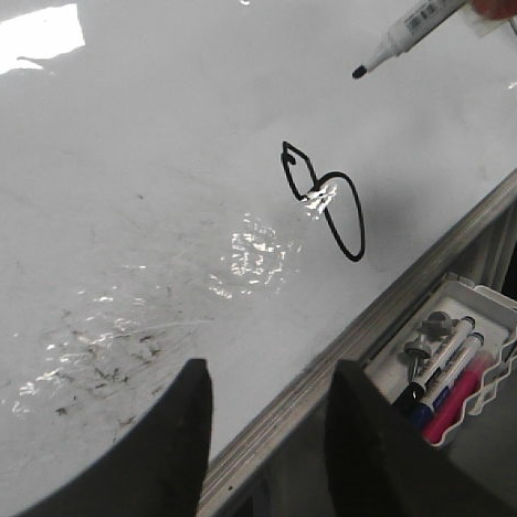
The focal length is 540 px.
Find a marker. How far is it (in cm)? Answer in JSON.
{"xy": [418, 22], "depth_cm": 25.6}
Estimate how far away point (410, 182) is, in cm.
38.9
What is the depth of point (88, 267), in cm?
24.4
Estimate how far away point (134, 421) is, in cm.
23.9
